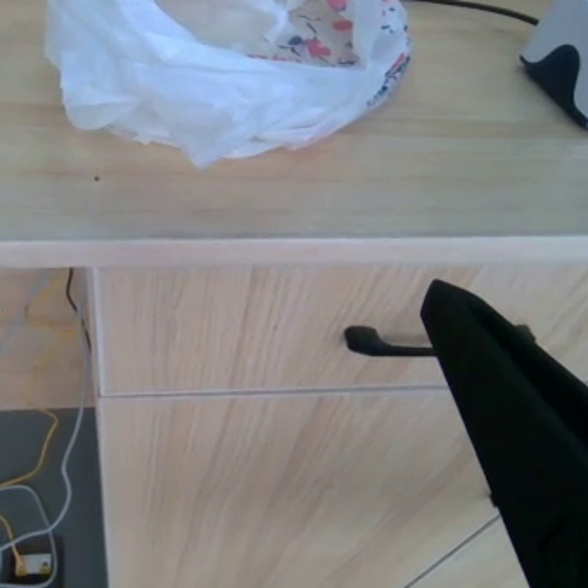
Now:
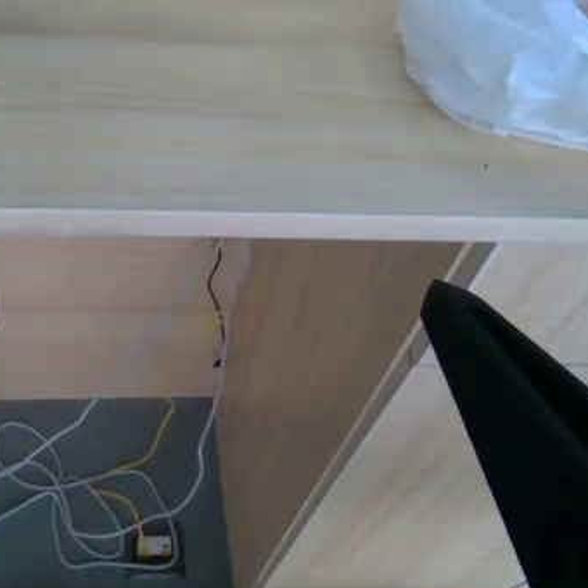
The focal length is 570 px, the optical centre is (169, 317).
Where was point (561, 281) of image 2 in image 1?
[197, 306]
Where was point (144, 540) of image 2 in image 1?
[22, 558]
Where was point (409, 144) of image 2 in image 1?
[15, 156]
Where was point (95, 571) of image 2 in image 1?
out of view
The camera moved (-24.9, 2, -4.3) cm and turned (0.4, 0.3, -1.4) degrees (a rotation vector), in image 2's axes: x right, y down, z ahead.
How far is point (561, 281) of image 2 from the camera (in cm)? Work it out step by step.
In image 1: (197, 306)
Lens distortion: small
With the camera's turn undone = (197, 306) rotated by (-0.4, -0.3, 1.4) degrees = (194, 311)
Shift in x = 194 - 561 = -367 px
Pixels from centre = 194 - 169 = 25 px
Depth = (focal length * move right - pixels from centre * move ahead) / shift = (570 * (-24.9) - 25 * (-4.3)) / (-367) = (-14193 - (-107.5)) / (-367) = -14085.5 / (-367) = 38.4 cm
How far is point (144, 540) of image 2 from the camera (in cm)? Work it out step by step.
In image 1: (22, 558)
Lens distortion: small
With the camera's turn undone = (22, 558) rotated by (-0.4, -0.3, 1.4) degrees = (12, 559)
Shift in x = 12 - 144 = -132 px
Pixels from centre = 12 - 169 = -157 px
Depth = (focal length * move right - pixels from centre * move ahead) / shift = (570 * (-24.9) - (-157) * (-4.3)) / (-132) = (-14193 - 675.1) / (-132) = -14868.1 / (-132) = 112.6 cm
